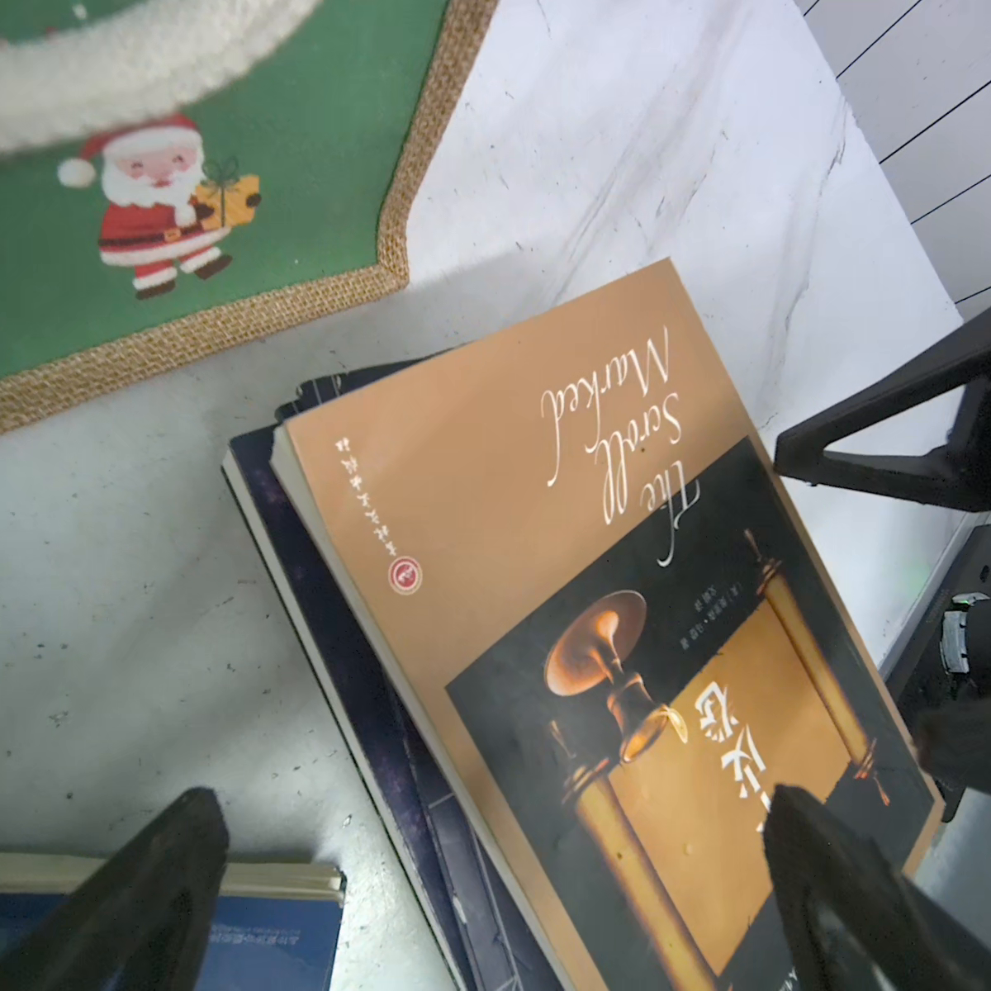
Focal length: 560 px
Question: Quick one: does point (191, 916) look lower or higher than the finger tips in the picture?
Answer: Lower.

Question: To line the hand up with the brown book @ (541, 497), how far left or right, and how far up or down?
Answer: Right by 0.015 m / up by 0.022 m.

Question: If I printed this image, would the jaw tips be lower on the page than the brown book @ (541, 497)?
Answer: Yes.

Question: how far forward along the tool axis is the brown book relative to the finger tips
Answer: About 0.068 m.

